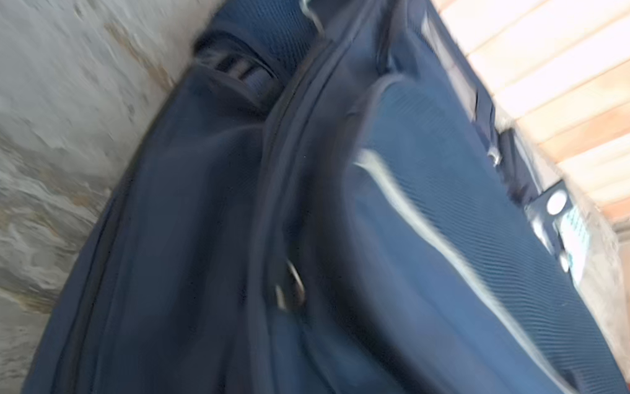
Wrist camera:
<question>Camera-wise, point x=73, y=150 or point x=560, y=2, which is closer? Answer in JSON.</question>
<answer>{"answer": "point x=73, y=150"}</answer>
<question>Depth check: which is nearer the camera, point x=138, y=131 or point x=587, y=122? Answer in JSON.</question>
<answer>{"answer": "point x=138, y=131"}</answer>
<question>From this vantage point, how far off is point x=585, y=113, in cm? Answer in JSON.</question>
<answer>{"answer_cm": 56.1}</answer>
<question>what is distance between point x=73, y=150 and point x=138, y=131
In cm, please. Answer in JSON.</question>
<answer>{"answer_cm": 3.2}</answer>
